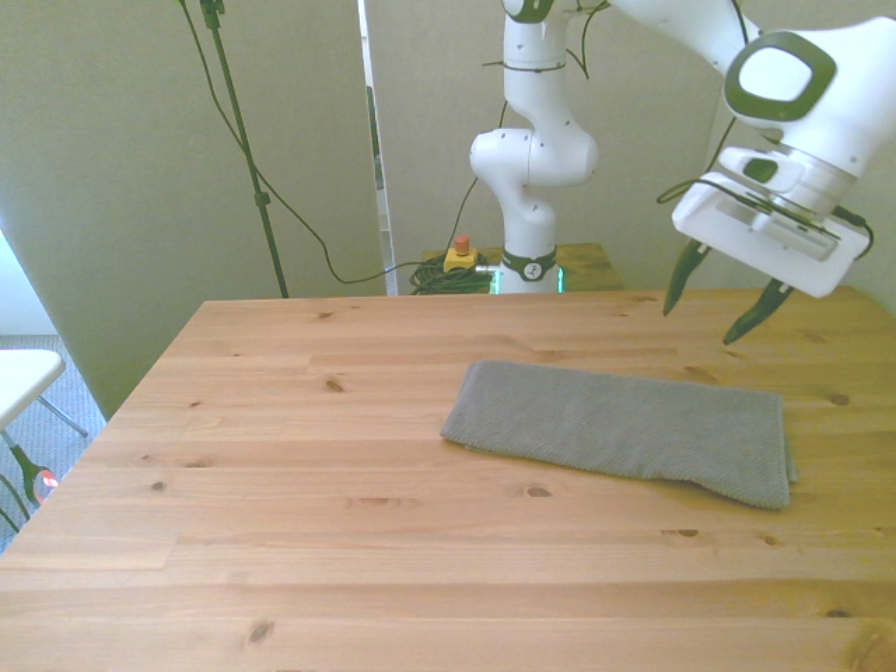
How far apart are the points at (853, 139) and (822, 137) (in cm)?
2.6
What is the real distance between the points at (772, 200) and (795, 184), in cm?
3.8
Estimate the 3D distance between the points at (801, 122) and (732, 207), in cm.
10.2
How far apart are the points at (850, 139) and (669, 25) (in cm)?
29.3
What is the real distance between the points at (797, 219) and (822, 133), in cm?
8.7
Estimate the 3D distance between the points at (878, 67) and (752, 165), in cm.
12.8
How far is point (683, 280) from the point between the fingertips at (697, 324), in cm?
6.7
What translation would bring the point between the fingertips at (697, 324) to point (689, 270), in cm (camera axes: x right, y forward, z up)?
-2.6, -3.6, 6.3
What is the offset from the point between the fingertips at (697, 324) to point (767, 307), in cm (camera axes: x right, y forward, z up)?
6.7, -3.6, 1.9
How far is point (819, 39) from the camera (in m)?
0.558
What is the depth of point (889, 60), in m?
0.513
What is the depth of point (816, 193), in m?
0.566
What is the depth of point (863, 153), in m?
0.550
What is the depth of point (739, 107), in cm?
60.5
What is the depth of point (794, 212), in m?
0.591
